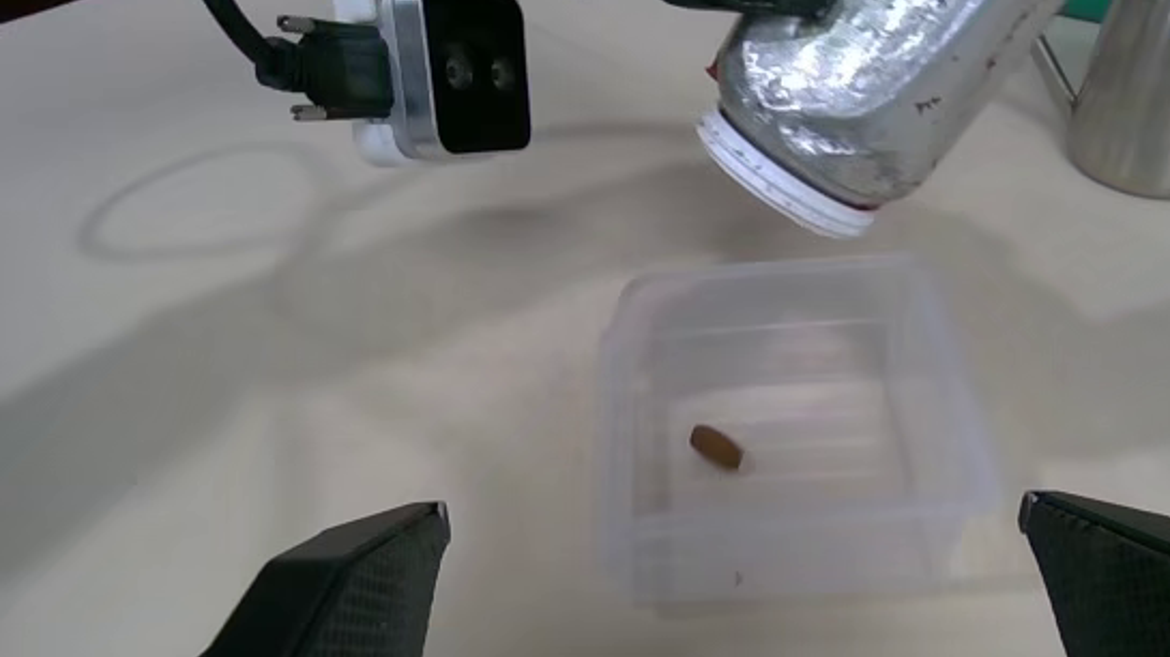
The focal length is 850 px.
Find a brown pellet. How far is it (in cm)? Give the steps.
Pixel: (713, 443)
Opposite edges: (692, 433), (742, 463)
Span in the image = √((742 − 692)² + (463 − 433)²) = 58 px
True span ≈ 2.0 cm
Distance = focal length × true span / span in the image = 850 × 2.0 / 58 = 29.3 cm
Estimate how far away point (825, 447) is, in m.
0.30
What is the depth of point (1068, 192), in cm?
39.3
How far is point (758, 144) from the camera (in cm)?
22.7
